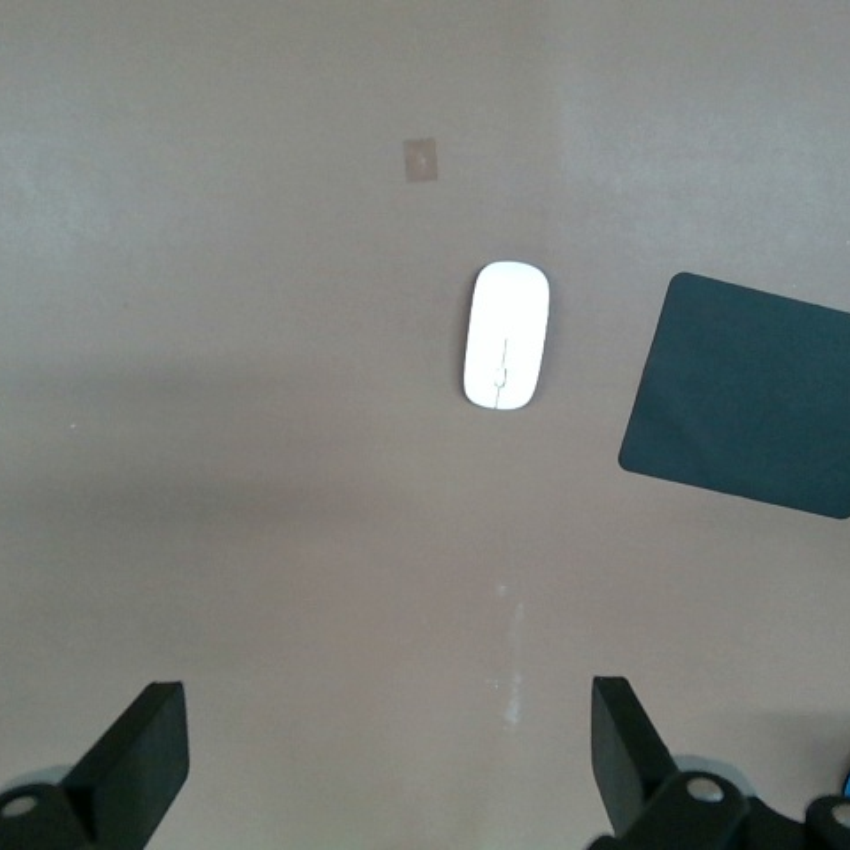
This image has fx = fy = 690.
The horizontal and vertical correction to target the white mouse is sixty-six millimetres right and one hundred thirty-seven millimetres up.
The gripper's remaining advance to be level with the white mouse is three hundred sixty-seven millimetres.
